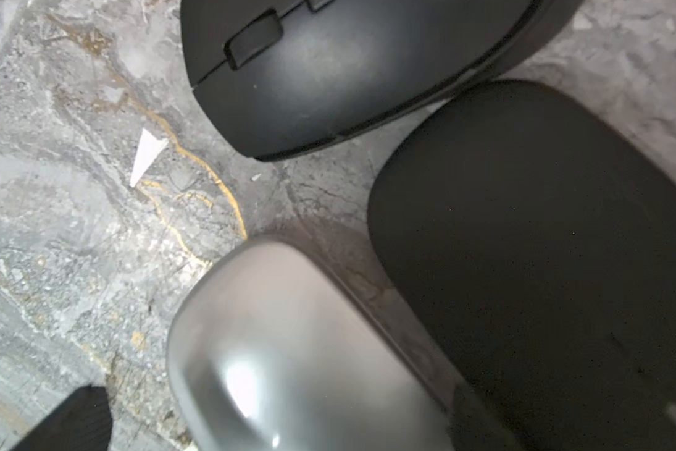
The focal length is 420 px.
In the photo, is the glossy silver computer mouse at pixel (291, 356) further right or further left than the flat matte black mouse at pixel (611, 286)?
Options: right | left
left
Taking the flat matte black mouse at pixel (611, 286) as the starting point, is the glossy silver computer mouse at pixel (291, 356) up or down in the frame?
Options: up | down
down
